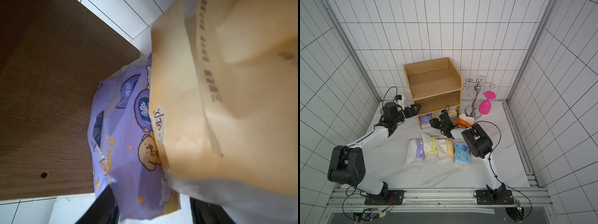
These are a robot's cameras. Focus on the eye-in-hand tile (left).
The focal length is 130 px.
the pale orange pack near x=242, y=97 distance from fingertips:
80 mm
